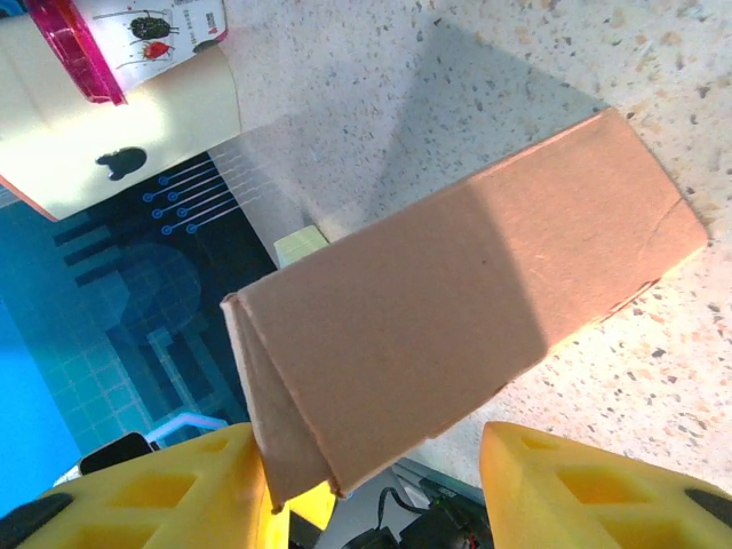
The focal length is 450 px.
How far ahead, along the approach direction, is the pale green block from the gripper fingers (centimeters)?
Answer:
29.1
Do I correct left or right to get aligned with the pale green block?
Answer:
left
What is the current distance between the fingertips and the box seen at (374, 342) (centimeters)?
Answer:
2.5
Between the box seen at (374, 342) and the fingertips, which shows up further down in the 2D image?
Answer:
the fingertips
